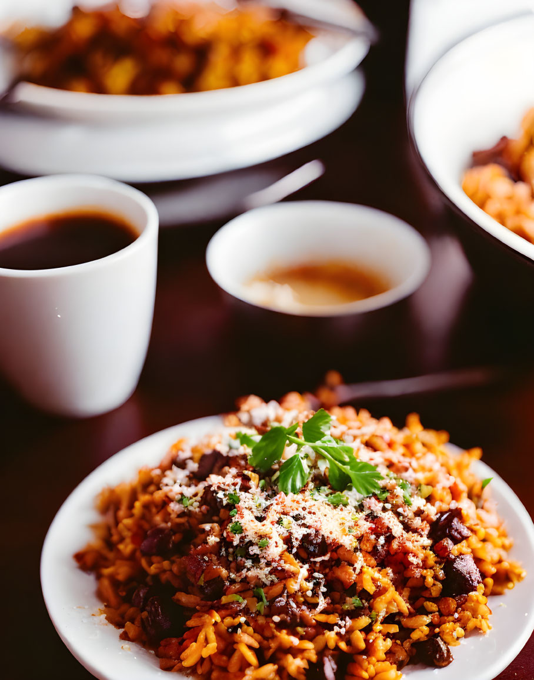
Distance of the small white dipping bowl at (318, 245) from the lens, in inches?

about 21.3 inches

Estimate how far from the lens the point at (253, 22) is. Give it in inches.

about 25.3 inches

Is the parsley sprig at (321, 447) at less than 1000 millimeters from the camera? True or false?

true

